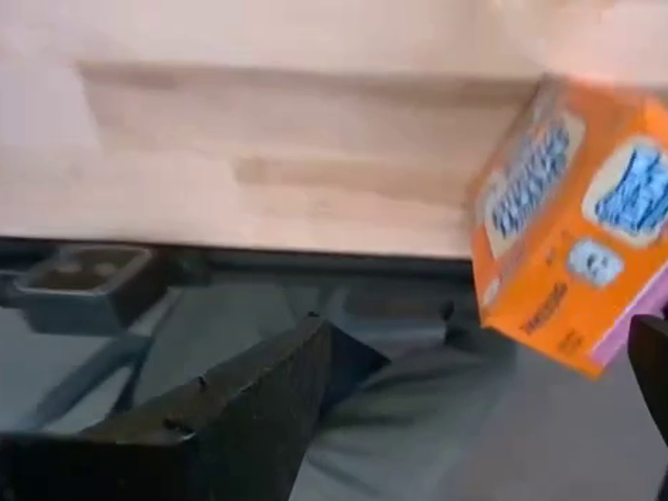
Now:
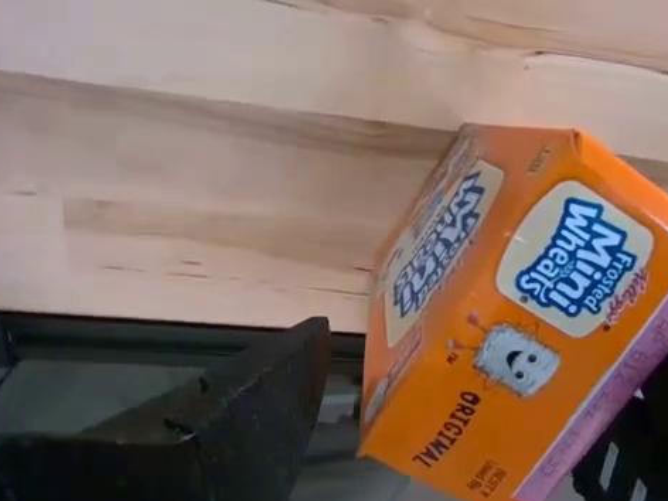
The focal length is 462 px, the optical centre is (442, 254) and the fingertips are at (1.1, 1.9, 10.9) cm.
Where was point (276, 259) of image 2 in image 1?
[395, 199]
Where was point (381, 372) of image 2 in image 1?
[491, 275]
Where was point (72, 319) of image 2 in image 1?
[248, 251]
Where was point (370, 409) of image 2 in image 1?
[486, 297]
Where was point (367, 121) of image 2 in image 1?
[459, 80]
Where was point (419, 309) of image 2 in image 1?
[519, 230]
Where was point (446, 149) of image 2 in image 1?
[529, 96]
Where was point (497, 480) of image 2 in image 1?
[578, 343]
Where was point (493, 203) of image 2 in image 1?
[576, 151]
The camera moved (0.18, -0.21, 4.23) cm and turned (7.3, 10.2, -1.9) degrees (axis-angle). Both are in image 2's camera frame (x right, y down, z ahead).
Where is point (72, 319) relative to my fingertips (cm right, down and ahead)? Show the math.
In image 1: (248, 251)
Lens distortion: small
With the camera's turn undone = (248, 251) rotated by (-7.3, -10.2, 1.9) degrees = (140, 304)
Shift in x = 140 − 72 = 68 px
Pixels from centre = 140 − 442 = -302 px
Depth = (focal length × move right − pixels from centre × move ahead) / shift = (462 × 0.18 − (-302) × 4.23) / 68 = (83.16 − (-1277.46)) / 68 = 1360.62 / 68 = 20.0 cm
Right of the camera ≈ -16.2 cm
Down from the camera ≈ 2.8 cm
From the fingertips = (right, down, depth) − fingertips = (-16.2, 2.8, 20.0) − (1.1, 1.9, 10.9) = (-17.3, 0.9, 9.1) cm
Between the fingers? no
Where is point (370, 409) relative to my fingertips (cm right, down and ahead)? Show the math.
In image 1: (486, 297)
Lens distortion: small
With the camera's turn undone = (486, 297) rotated by (-7.3, -10.2, 1.9) degrees = (401, 358)
Shift in y = 358 − 409 = -51 px
Pixels from centre = 358 − 254 = 104 px
Depth = (focal length × move down − pixels from centre × move ahead) / shift = (462 × (-0.21) − 104 × 4.23) / (-51) = (-97.02 − 439.92) / (-51) = -536.94 / (-51) = 10.5 cm
Right of the camera = (x − centre x) × depth / focal length = (370 − 442) × 10.5 / 462 = -1.6 cm
Down from the camera = (y − centre y) × depth / focal length = (409 − 254) × 10.5 / 462 = 3.5 cm
From the fingertips = (right, down, depth) − fingertips = (-1.6, 3.5, 10.5) − (1.1, 1.9, 10.9) = (-2.7, 1.6, -0.4) cm
Between the fingers? maybe
